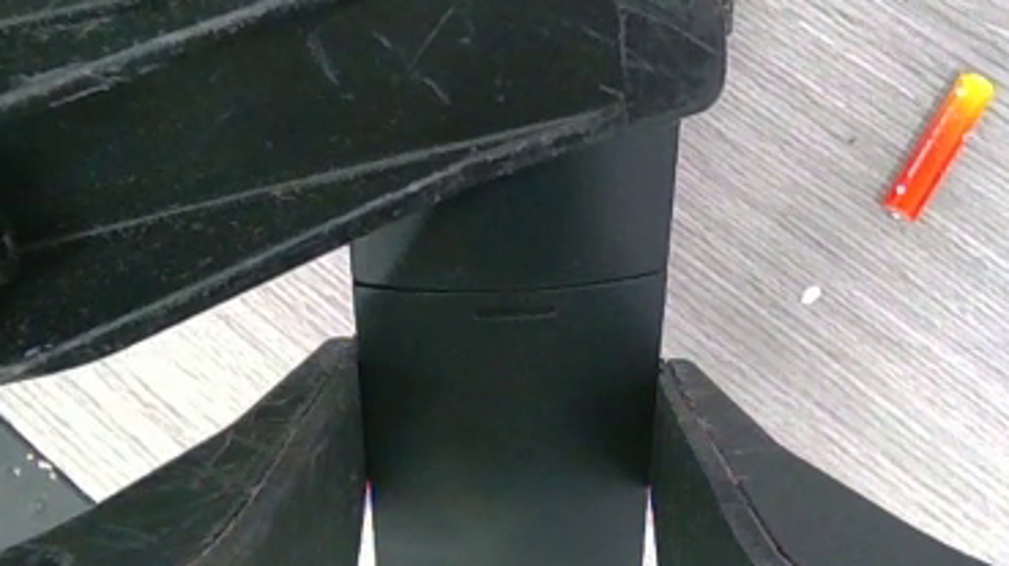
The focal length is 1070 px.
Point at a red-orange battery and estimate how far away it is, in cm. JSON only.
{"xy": [958, 113], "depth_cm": 28.9}
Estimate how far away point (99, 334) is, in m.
0.093
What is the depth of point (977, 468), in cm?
29.4
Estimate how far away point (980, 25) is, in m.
0.297
